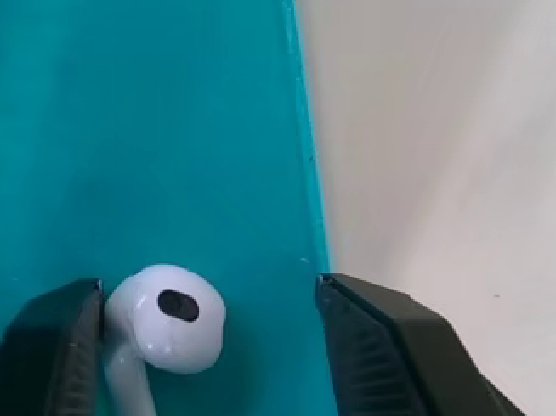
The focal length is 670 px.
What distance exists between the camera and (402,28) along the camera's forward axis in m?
0.122

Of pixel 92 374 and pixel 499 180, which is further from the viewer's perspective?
pixel 499 180

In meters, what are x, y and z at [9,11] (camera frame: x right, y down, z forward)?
(-0.043, -0.032, 0.104)

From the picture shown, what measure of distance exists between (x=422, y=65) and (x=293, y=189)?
31 mm

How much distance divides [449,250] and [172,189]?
52 millimetres

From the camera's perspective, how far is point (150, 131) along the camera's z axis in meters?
0.110

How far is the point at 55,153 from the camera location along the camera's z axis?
0.103m

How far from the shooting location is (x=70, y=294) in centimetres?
8.4

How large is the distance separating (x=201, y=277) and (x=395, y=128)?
44mm

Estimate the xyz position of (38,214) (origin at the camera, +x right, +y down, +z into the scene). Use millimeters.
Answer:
(-38, 1, 103)

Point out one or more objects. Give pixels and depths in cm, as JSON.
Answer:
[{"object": "tiny white earbud", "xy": [158, 337], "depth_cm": 9.7}]

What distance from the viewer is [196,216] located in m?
0.111

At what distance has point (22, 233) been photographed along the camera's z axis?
0.336 ft

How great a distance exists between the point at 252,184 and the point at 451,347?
5.2 centimetres

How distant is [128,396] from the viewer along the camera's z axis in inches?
3.90

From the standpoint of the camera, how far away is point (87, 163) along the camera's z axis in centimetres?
10.4

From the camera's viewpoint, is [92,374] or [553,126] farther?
[553,126]

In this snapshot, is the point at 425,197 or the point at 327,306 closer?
the point at 327,306
